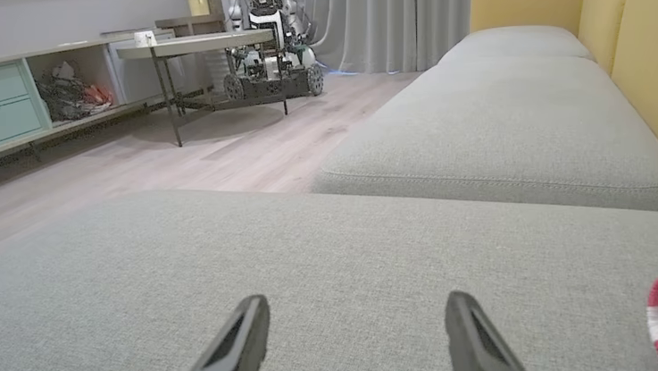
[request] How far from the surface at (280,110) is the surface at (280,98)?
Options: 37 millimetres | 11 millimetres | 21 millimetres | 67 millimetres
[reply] 67 millimetres
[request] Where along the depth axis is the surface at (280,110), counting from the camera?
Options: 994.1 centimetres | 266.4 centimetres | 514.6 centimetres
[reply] 266.4 centimetres
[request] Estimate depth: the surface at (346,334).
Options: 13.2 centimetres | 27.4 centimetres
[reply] 27.4 centimetres
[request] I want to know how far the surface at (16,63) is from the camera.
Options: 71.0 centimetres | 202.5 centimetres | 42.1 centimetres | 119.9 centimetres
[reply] 202.5 centimetres
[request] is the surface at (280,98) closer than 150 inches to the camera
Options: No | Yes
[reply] Yes
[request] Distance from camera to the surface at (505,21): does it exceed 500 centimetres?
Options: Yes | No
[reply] No
